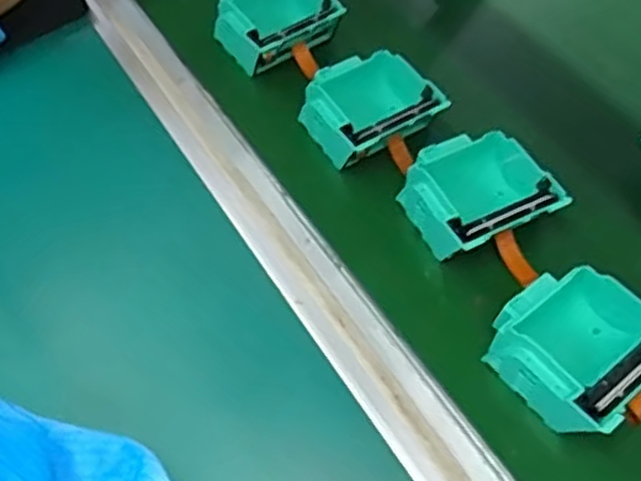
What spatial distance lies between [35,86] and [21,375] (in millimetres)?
204

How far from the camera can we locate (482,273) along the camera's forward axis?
434 millimetres

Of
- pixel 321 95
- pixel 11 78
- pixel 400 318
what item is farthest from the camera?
pixel 11 78

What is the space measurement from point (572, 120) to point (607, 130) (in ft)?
0.080

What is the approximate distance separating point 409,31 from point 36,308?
340mm

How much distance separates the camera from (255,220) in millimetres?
456

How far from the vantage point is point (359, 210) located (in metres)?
0.472

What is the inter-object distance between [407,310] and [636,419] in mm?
132

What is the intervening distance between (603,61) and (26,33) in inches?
17.28

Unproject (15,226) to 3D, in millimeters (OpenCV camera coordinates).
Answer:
(-214, -10, 515)

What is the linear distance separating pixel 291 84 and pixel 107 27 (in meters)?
0.158

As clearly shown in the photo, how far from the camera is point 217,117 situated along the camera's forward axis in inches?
19.78

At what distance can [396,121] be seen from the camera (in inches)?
18.25

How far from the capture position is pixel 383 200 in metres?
0.471

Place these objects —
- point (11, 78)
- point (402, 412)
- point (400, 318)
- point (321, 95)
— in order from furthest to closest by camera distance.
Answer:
point (11, 78) > point (321, 95) > point (400, 318) > point (402, 412)

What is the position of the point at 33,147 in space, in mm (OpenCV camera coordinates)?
(-202, -66, 517)

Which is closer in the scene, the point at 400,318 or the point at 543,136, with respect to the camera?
the point at 400,318

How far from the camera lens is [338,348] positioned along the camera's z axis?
0.407 metres

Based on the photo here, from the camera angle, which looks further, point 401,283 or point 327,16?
point 327,16

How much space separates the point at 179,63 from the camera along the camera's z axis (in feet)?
1.746

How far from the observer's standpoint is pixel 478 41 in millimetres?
567

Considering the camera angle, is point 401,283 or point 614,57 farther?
point 614,57

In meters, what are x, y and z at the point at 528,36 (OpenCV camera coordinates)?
(0.162, -0.159, 0.575)
